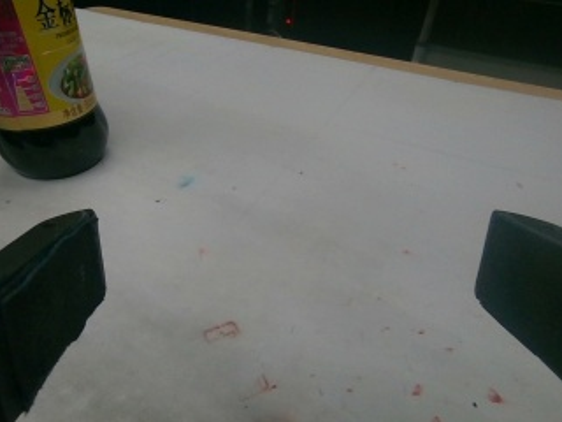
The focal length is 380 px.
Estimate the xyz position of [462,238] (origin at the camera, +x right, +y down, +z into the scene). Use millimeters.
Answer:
(97, 15, 211)

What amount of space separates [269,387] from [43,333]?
9.4 centimetres

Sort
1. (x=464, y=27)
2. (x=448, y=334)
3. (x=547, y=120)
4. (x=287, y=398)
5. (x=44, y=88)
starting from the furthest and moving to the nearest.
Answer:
(x=464, y=27) → (x=547, y=120) → (x=44, y=88) → (x=448, y=334) → (x=287, y=398)

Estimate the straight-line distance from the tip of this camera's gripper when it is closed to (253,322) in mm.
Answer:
62

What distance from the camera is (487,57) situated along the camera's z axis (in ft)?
4.730

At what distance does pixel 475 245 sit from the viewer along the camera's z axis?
0.677 ft

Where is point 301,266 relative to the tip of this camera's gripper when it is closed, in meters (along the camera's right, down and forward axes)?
(0.008, 0.020, 0.072)

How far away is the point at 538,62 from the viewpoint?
135.6cm

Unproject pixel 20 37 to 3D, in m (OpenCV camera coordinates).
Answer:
(-0.123, -0.082, 0.171)

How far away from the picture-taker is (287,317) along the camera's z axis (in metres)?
0.162

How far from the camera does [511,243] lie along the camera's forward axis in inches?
3.27

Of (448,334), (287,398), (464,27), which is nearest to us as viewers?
(287,398)

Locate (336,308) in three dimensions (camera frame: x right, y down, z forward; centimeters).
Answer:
(2.4, 4.2, 16.7)

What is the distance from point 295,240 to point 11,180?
0.174 metres

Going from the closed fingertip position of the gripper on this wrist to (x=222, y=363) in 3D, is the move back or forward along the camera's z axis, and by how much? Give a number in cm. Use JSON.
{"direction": "forward", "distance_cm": 3.0}

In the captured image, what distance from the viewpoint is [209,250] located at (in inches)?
7.39

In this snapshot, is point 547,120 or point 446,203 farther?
point 547,120

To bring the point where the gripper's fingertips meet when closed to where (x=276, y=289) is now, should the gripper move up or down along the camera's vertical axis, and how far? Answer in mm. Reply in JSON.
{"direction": "down", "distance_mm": 29}

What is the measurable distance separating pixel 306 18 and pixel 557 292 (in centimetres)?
202.2

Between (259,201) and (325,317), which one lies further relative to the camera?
(259,201)

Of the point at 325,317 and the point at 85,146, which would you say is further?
the point at 85,146

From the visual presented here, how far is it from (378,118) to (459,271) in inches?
6.44

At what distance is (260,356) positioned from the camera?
5.78 inches

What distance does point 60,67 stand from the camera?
0.621 feet

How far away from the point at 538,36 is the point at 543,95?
1211mm

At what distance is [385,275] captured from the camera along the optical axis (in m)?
0.185

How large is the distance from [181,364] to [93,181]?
5.29 inches
